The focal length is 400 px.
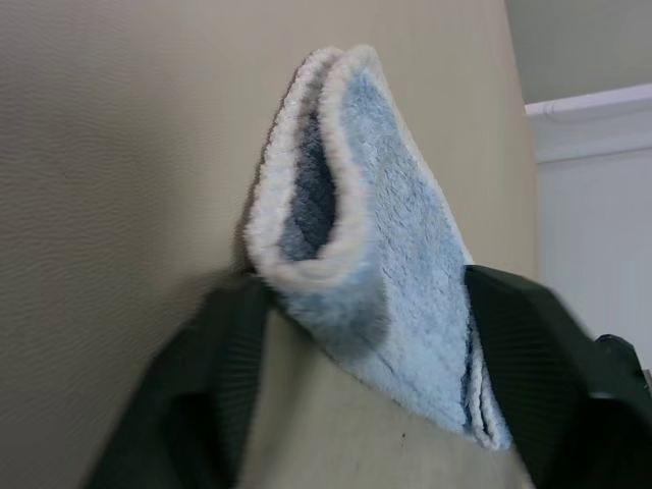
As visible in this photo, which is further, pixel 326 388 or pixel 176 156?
pixel 326 388

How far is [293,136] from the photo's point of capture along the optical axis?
0.115 meters

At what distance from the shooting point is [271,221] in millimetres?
102

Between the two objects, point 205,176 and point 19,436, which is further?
point 205,176

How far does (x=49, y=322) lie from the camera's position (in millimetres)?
72

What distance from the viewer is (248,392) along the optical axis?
0.079m

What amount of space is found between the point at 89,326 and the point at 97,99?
4.6 centimetres

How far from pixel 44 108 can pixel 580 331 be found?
105 millimetres

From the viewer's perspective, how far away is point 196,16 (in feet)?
0.334

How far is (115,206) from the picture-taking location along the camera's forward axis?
0.268ft

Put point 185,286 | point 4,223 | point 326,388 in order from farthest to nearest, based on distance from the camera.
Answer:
point 326,388 → point 185,286 → point 4,223

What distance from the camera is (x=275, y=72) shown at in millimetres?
123

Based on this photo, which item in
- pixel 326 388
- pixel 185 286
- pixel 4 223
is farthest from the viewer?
pixel 326 388

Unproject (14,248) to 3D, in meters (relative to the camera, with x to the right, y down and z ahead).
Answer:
(-0.053, 0.000, 0.068)

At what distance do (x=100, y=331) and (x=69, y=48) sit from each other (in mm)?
56

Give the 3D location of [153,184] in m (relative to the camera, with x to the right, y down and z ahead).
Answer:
(-0.038, -0.014, 0.089)

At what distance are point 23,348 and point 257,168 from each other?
6.7 cm

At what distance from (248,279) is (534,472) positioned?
6.8 centimetres

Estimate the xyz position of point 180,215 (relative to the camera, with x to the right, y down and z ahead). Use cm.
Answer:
(-3.4, -0.7, 9.3)

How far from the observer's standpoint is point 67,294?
74mm

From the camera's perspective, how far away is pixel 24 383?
69 millimetres

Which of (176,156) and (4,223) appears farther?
(176,156)
